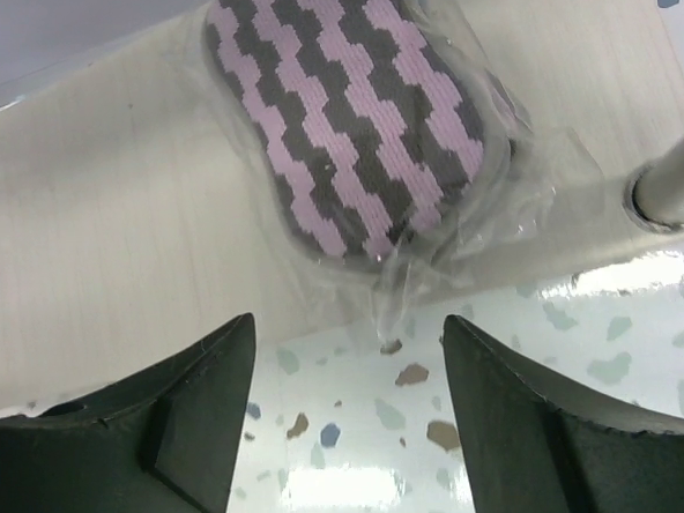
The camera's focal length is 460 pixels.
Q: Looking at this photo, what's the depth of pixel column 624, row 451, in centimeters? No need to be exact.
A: It's 5 centimeters away.
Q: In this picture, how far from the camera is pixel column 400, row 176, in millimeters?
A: That's 155 millimeters.
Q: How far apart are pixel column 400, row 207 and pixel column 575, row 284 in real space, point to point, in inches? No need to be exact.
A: About 6 inches apart.
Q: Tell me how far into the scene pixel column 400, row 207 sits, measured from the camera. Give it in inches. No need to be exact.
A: About 6 inches from the camera.
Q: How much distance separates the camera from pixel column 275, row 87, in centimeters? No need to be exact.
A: Approximately 18 centimeters.
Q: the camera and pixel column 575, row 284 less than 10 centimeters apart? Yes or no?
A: No.
